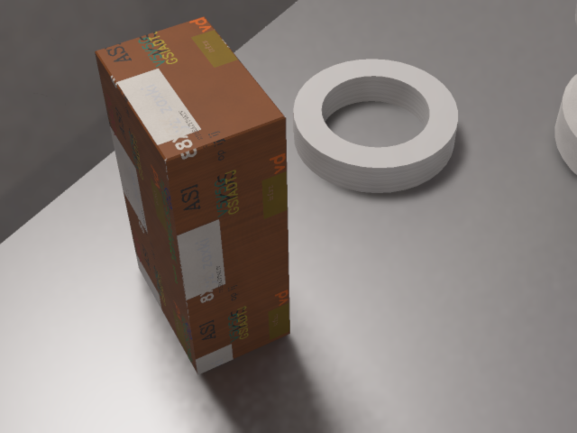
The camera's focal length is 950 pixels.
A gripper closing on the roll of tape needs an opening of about 112 millimetres.
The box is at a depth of 444 millimetres.
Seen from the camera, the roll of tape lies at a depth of 631 millimetres.
